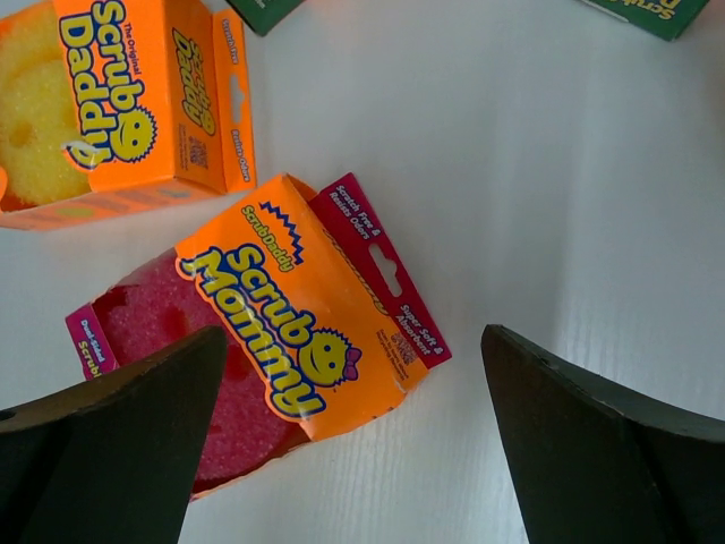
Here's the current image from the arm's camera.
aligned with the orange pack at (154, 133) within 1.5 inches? No
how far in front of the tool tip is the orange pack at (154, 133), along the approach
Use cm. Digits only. 9.9
